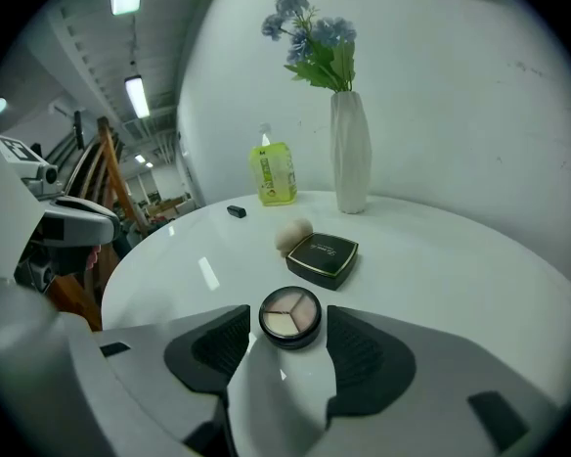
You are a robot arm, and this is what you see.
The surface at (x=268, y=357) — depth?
Approximately 90 mm
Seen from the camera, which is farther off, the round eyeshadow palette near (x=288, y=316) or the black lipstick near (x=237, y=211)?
The black lipstick
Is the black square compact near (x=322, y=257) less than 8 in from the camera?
Yes
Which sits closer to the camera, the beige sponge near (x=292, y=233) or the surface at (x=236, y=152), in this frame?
The beige sponge near (x=292, y=233)
